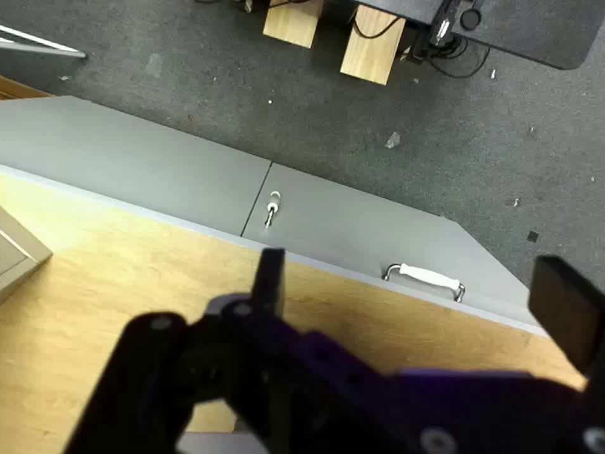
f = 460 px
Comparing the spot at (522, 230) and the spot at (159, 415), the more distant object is the spot at (522, 230).
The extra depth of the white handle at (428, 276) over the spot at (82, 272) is 10.9 centimetres.
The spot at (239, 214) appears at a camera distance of 83.4 centimetres.
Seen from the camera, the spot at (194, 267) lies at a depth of 65.0 centimetres.
